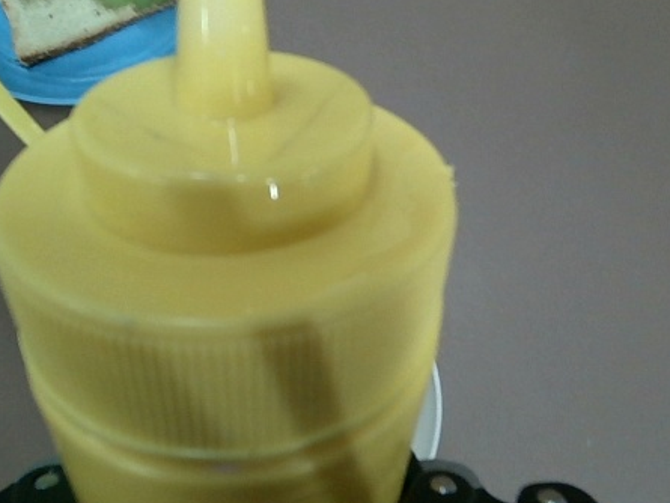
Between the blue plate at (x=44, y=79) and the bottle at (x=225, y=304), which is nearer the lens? the bottle
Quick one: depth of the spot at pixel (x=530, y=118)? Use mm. around 377 mm
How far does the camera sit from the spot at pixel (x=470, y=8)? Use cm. around 36.7 cm
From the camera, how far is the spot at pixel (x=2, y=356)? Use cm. around 33.4 cm
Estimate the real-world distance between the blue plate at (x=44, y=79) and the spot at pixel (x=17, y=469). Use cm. around 22.9 cm
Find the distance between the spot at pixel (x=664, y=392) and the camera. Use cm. around 40.3 cm
